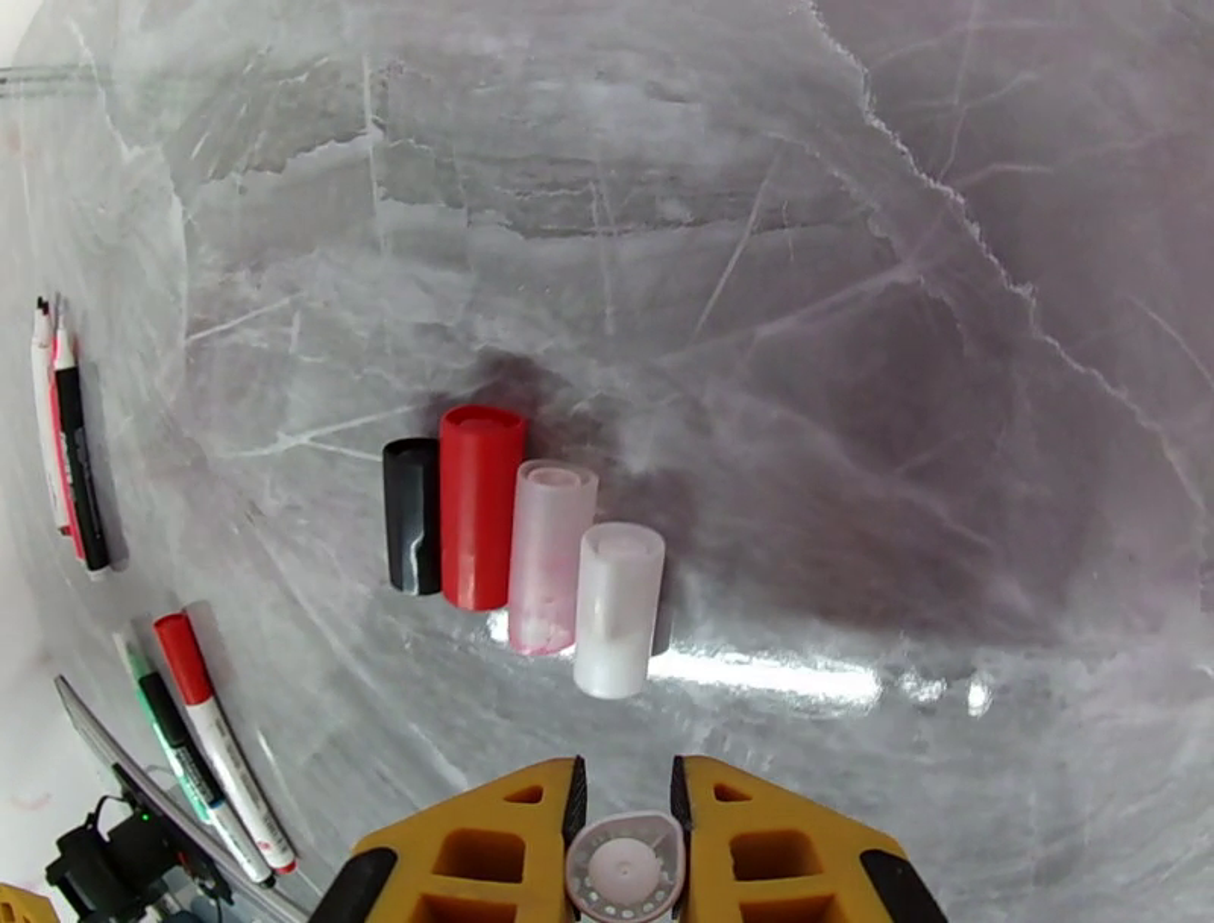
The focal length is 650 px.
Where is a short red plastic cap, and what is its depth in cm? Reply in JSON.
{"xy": [175, 629], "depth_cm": 20.8}
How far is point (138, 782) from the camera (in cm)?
37.5
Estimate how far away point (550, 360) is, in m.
0.12
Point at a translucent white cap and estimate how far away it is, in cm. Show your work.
Location: (621, 553)
Opposite edges: (576, 608), (657, 614)
Apparent span = √((657 - 576)² + (614 - 608)²) = 81 px
Physical span ≈ 1.5 cm
Distance from the camera = focal length · physical span / apparent span = 650 · 1.5 / 81 = 12.0 cm
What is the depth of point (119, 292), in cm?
18.6
